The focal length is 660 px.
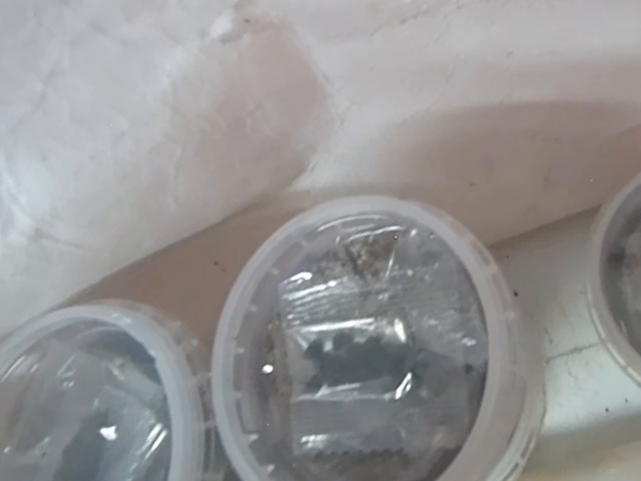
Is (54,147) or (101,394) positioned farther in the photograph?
(101,394)

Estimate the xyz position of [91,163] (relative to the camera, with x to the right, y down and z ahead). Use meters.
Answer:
(-0.048, -0.017, 0.158)

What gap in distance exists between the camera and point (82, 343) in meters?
0.179

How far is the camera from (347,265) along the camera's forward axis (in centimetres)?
16.1

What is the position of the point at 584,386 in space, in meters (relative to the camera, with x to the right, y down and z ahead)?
(0.096, 0.049, 0.230)

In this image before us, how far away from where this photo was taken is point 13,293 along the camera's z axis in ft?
0.574

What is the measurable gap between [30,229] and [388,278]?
8.0 cm

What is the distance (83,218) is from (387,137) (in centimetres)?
8.0

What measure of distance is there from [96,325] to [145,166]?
0.130ft

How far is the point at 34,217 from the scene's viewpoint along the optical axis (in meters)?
0.162

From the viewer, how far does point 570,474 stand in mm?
215

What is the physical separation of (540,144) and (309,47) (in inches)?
3.31

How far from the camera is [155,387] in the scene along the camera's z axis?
172 millimetres

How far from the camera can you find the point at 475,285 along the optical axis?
0.143 metres

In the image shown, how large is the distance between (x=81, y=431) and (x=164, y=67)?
0.085 meters

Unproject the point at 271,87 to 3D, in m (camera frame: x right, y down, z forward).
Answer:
(-0.011, -0.035, 0.164)

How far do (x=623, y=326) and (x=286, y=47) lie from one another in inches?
4.96

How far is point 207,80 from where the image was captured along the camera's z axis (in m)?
0.153

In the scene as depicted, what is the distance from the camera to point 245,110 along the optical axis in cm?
16.6
